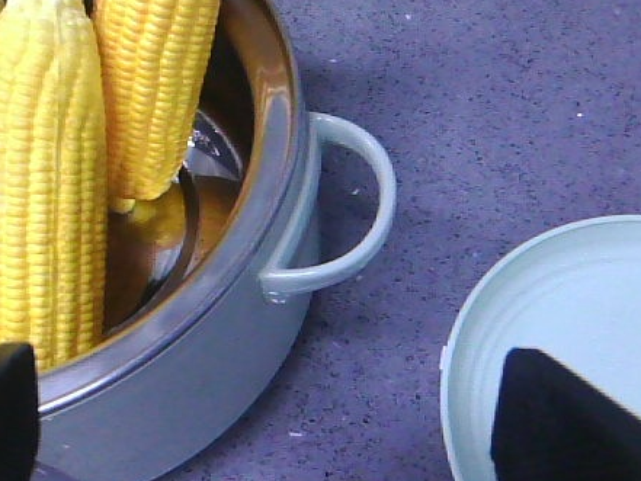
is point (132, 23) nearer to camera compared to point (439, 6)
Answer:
Yes.
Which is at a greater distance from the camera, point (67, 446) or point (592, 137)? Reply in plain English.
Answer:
Point (592, 137), by depth.
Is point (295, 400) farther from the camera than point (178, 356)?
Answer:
Yes.
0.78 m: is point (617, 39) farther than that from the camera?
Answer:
No.
